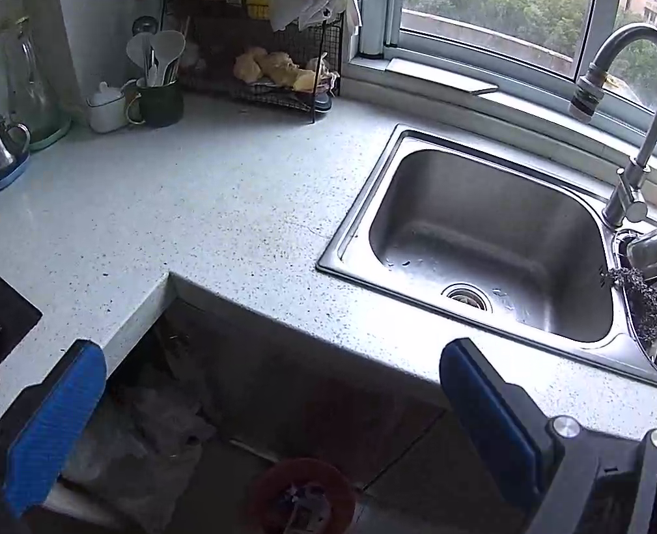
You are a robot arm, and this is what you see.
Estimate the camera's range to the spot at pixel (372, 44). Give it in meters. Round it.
About 0.76 meters

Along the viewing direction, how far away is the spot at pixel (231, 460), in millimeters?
About 969 millimeters

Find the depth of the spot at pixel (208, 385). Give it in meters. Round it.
About 0.71 meters

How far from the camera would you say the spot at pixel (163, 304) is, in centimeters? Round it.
About 46 centimeters

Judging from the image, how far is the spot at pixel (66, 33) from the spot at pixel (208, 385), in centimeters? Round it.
About 72 centimeters

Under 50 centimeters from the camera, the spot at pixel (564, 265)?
No

